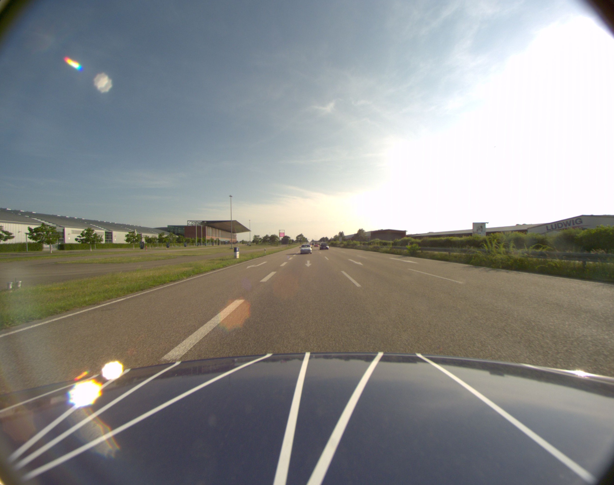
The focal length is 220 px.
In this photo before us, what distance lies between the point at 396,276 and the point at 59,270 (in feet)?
98.0

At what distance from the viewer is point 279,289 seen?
7.93 m

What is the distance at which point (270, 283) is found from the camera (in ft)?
30.0

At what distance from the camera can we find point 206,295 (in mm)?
7333

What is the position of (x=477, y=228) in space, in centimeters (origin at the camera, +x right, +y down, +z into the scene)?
(4306, -422, 5488)

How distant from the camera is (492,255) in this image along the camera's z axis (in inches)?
474

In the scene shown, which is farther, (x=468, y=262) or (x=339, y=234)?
(x=339, y=234)

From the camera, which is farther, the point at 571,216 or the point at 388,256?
the point at 571,216

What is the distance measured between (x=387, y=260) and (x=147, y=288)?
50.3 feet

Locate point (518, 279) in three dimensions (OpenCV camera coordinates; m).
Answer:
(7.97, 1.31, 8.19)

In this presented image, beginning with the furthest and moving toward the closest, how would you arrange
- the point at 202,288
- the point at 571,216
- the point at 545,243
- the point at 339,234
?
the point at 339,234, the point at 571,216, the point at 545,243, the point at 202,288

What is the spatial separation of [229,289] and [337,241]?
6781 centimetres

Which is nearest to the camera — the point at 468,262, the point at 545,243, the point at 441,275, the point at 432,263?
the point at 441,275

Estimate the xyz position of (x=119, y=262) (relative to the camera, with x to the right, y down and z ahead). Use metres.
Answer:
(-23.73, 2.20, 27.07)

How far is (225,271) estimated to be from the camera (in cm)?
1388

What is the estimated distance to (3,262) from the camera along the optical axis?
84.7ft

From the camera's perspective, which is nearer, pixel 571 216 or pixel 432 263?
pixel 432 263

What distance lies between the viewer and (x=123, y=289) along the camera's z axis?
26.1ft

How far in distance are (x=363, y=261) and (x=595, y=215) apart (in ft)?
177

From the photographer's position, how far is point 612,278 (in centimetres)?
198

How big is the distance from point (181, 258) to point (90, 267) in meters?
12.4

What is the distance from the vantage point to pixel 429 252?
19467 mm

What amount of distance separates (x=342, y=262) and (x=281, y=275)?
6951 millimetres
